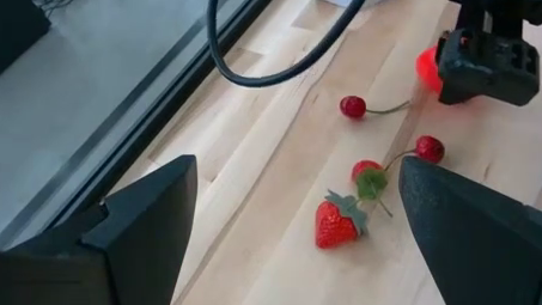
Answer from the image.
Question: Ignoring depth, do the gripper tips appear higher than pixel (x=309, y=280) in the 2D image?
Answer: Yes.

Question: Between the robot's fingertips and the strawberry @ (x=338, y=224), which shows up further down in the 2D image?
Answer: The strawberry @ (x=338, y=224).

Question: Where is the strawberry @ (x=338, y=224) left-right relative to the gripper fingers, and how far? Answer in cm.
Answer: Right by 4.3 cm.

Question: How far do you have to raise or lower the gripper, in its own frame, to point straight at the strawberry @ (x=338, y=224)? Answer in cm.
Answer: Down by 12.3 cm.

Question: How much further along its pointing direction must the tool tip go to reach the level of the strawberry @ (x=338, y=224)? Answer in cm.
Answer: About 13.9 cm.

